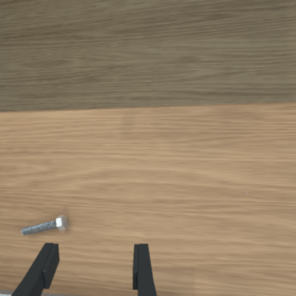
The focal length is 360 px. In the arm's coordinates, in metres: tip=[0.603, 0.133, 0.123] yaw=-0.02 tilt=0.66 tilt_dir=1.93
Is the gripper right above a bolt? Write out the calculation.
Bolt: at (46, 226)
Spot straight below the gripper: (144, 251)
Offset right in the image ≈ -0.071 m
Offset up in the image ≈ 0.017 m
Image right, in the arm's axes = (cos(yaw), sin(yaw)) = (cos(-0.02), sin(-0.02)) = (1.000, -0.020)
Image up, in the arm's axes = (-sin(yaw), cos(yaw)) = (0.020, 1.000)
Move = offset right × image right + offset up × image up = -0.071 × (1.000, -0.020) + 0.017 × (0.020, 1.000) = (-0.071, 0.018) m
Goal = tip + move = (0.603, 0.133) + (-0.071, 0.018) = (0.532, 0.151) m
Length of the move = √((-0.071)² + 0.018²) = 0.073 m
Lined up (within 0.02 m)? 0.073 ≥ 0.02, so no
